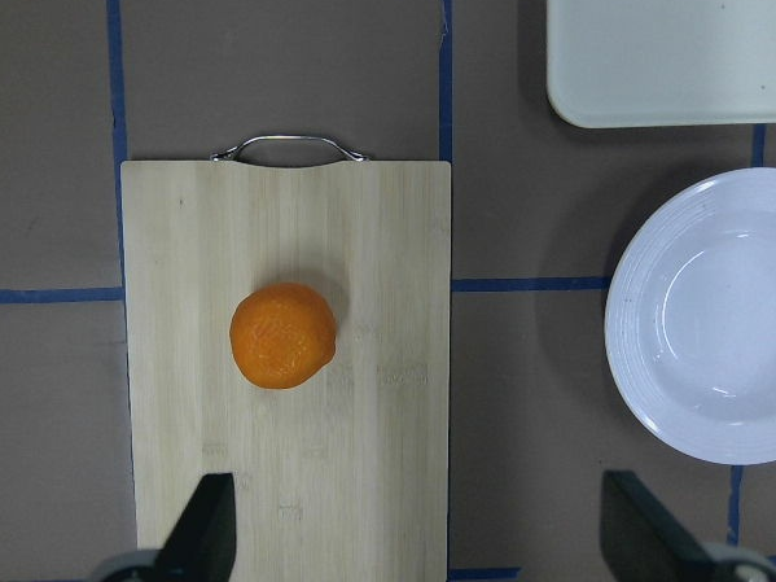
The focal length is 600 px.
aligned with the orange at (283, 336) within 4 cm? Nope.
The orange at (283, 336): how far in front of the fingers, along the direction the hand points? About 229 mm.
